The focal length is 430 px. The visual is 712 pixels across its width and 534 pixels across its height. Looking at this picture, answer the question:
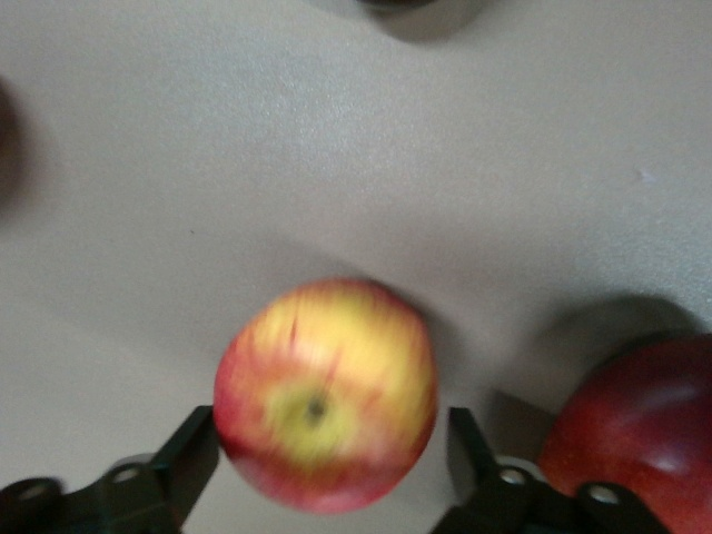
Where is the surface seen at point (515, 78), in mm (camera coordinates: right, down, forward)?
(56, -69, 153)

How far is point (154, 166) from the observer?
0.190 metres

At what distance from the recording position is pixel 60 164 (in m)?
0.200

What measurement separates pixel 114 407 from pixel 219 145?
147 millimetres

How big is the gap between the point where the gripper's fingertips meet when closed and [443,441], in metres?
0.053

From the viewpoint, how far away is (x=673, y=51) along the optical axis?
0.465 ft

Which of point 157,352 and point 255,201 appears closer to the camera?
point 255,201

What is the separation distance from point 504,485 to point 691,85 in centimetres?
14.2

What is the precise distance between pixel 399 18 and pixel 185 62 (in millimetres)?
90

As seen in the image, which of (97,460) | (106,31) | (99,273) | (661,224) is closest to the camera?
(661,224)

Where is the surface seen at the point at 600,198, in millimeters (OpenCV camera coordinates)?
(87, -27, 155)

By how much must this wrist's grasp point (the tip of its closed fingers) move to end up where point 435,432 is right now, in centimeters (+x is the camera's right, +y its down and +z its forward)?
(4.3, 0.8, 2.3)

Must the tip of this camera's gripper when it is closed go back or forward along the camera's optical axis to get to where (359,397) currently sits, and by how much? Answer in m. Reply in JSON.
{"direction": "back", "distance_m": 0.043}

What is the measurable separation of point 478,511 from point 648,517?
0.120ft

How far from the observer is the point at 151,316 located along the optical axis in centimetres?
20.5

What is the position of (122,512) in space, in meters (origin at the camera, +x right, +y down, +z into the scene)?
(-0.049, 0.050, 0.089)

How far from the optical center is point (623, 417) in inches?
4.99

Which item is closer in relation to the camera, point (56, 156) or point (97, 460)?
point (56, 156)

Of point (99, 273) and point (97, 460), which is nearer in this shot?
point (99, 273)

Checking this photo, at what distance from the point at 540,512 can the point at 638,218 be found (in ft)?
0.357

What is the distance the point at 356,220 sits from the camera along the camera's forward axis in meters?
0.176

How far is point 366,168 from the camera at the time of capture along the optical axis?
17.1cm

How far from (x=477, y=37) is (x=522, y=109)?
30 millimetres

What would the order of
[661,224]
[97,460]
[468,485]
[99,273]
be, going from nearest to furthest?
[468,485] → [661,224] → [99,273] → [97,460]

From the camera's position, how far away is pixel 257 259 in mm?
188

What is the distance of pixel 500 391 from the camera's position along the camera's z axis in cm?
17.7

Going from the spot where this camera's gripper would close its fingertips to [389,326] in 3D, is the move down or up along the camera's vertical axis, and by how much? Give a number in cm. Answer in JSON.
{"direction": "up", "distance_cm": 4.5}
